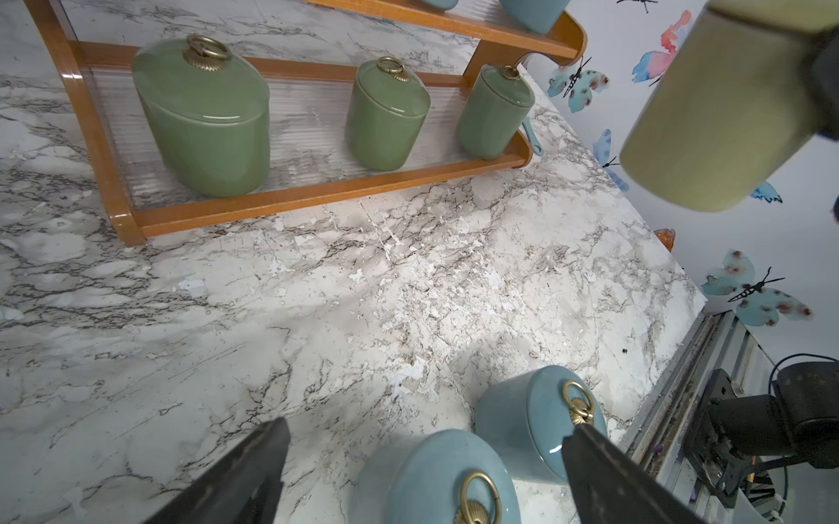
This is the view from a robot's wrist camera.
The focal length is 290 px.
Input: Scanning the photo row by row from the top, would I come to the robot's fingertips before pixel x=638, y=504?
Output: yes
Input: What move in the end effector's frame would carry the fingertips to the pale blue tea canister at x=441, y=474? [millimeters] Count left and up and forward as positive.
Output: [-9, -65, 25]
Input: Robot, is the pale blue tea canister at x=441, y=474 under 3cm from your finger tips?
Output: no
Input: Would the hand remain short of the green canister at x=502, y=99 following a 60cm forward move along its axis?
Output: no
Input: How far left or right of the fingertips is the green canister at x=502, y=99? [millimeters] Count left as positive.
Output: -95
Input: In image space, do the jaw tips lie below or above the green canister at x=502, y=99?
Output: below
